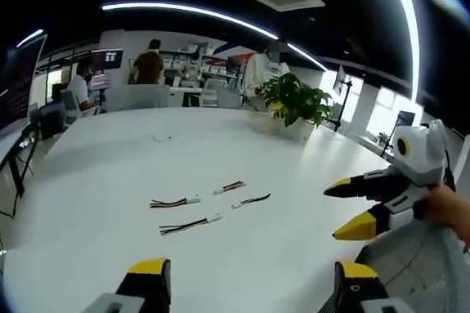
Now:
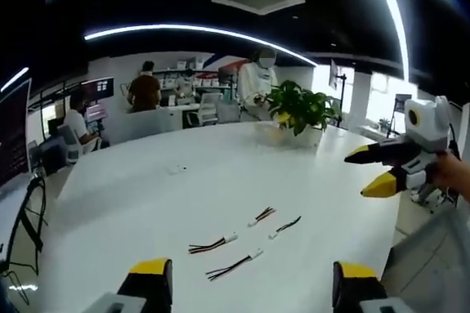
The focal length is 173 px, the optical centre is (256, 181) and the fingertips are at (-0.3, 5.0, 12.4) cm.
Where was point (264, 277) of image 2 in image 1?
[216, 241]
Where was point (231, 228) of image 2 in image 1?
[196, 191]
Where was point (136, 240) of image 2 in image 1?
[107, 192]
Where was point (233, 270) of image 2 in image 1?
[187, 228]
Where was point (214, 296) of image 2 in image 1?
[161, 249]
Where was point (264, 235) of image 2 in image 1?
[227, 204]
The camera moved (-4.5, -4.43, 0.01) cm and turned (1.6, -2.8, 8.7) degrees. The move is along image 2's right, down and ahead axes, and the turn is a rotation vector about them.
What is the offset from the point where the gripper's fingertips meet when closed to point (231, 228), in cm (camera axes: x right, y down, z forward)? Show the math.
Same point in image 1: (196, 191)
Lens distortion: small
Without the rotation = (196, 191) rotated by (-1.6, 2.8, -8.7) degrees = (208, 204)
Disparity in y = 204 - 228 = -24 px
Pixels from centre = 204 - 181 = 23 px
Depth = (focal length * move down - pixels from centre * move ahead) / disparity = (173 * (-4.43) - 23 * 0.01) / (-24) = (-766.39 - 0.23) / (-24) = -766.62 / (-24) = 31.9 cm
Right of the camera ~ -4.7 cm
Down from the camera ~ 8.9 cm
From the fingertips = (right, down, depth) - fingertips = (-4.7, 8.9, 31.9) - (-0.3, 5.0, 12.4) = (-4.4, 3.9, 19.5) cm
Would the fingertips close on that exact spot? no
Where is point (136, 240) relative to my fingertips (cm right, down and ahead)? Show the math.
Same point in image 1: (107, 192)
Lens distortion: too large to triangulate
Estimated depth ~ 25.6 cm
Right of the camera ~ -23.0 cm
Down from the camera ~ 11.2 cm
From the fingertips = (right, down, depth) - fingertips = (-23.0, 11.2, 25.6) - (-0.3, 5.0, 12.4) = (-22.7, 6.2, 13.2) cm
Would the fingertips close on that exact spot? no
